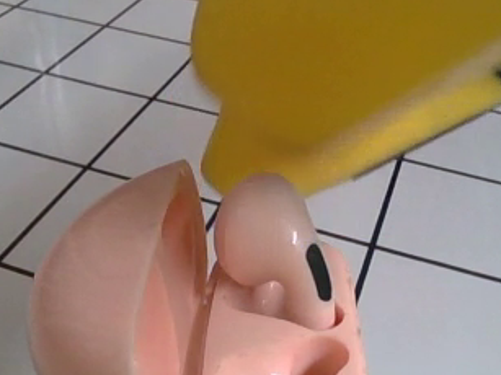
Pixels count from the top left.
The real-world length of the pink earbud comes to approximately 0.7 inches.
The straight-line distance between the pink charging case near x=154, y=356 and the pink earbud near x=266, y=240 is 0.8 inches.
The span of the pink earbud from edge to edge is 0.5 inches.
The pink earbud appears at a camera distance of 3.2 inches.
